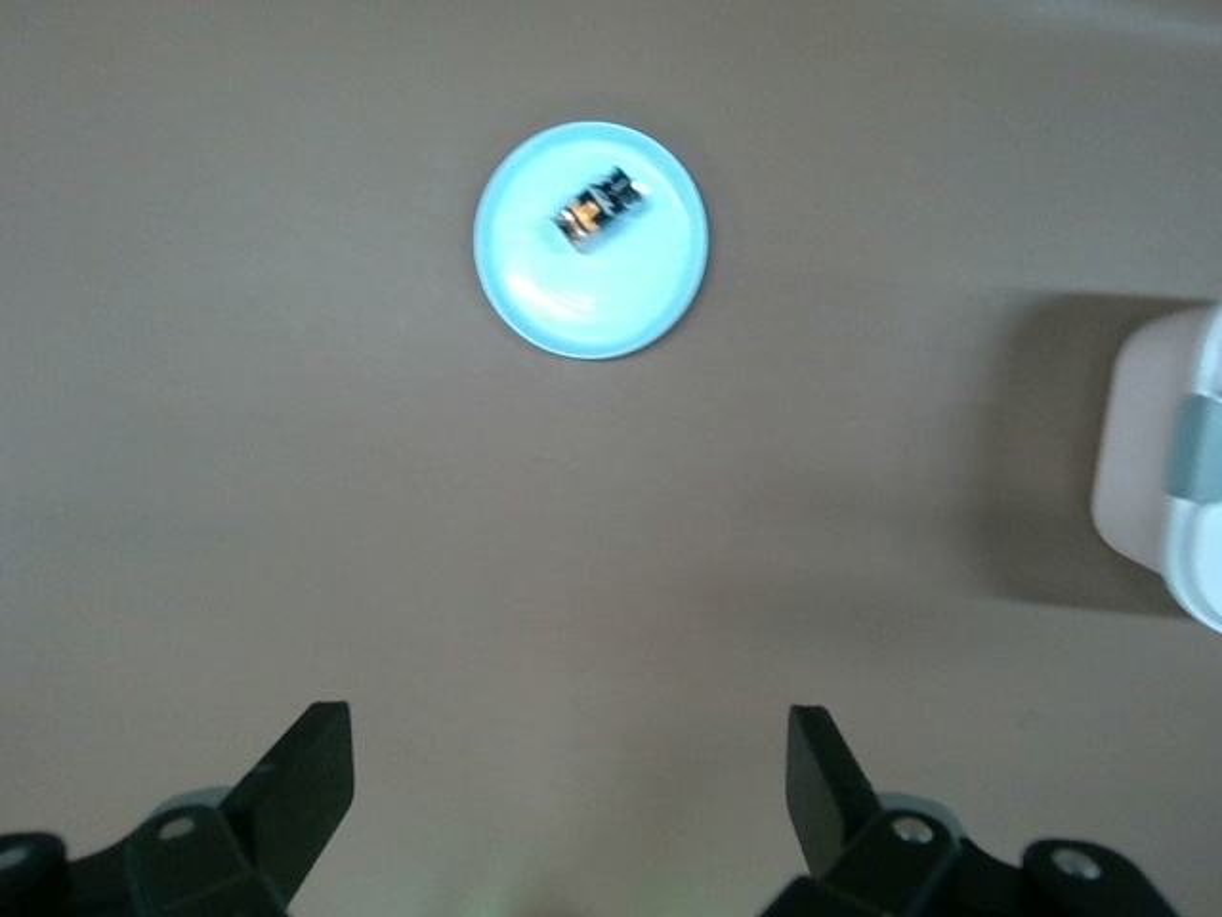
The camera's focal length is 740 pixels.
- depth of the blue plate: 0.613 m.
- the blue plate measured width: 0.189 m.
